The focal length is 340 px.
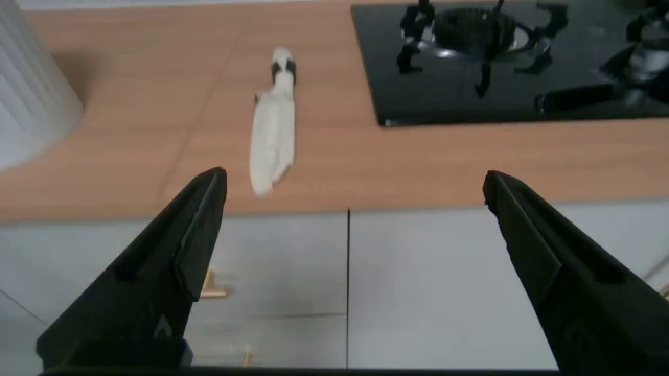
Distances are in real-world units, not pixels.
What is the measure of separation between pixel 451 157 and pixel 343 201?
4.46 inches

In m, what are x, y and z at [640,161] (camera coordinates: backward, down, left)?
(-0.303, -0.023, -0.275)

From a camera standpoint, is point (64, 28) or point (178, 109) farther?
point (64, 28)

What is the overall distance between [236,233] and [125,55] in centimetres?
33.8

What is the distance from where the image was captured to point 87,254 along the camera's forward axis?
37.6cm

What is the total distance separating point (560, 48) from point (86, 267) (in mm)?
657

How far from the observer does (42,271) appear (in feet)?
1.299

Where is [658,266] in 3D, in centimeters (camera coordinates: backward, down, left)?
(-42.5, 10.0, -40.8)

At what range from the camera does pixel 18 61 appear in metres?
0.301

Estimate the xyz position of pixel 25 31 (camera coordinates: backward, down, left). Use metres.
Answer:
(-0.310, -0.142, 0.281)

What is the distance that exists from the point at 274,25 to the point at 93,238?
1.333ft

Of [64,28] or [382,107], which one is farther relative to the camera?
[64,28]

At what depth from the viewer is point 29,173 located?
1.009 feet

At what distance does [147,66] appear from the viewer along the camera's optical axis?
18.02 inches

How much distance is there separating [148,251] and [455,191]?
255mm

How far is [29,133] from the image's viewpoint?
316 millimetres

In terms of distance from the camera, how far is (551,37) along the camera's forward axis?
473 millimetres

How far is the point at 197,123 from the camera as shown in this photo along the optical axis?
35.7 cm

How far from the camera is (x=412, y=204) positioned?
284mm

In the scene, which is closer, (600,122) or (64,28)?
(600,122)

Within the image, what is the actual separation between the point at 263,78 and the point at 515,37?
13.99 inches
